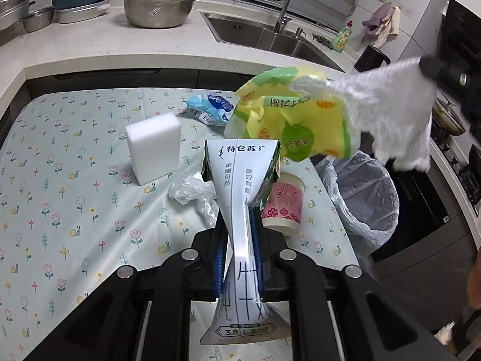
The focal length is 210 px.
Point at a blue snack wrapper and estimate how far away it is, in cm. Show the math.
Position in the image: (212, 108)
Edges: (202, 122), (213, 94)
Apparent size = sqrt((213 - 202)^2 + (122 - 94)^2) = 30 px
Real size: about 6.0 cm
Depth = focal length * real size / apparent size = 210 * 6.0 / 30 = 42.0 cm
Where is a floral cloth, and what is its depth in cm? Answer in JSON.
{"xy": [67, 213], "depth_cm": 22.9}
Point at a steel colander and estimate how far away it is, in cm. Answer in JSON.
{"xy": [150, 7], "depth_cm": 47.8}
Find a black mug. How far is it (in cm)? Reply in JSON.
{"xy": [372, 58], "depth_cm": 85.1}
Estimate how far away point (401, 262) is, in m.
0.865
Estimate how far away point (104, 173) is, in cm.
29.1
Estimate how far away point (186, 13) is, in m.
0.576
